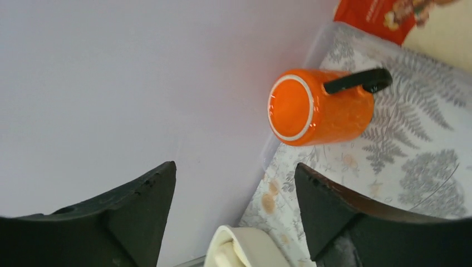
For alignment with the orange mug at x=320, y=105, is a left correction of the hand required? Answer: No
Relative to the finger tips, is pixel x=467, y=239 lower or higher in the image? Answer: Lower.
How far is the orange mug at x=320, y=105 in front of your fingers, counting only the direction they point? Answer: Roughly 8.3cm.
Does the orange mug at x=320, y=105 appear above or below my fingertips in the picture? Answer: Above.
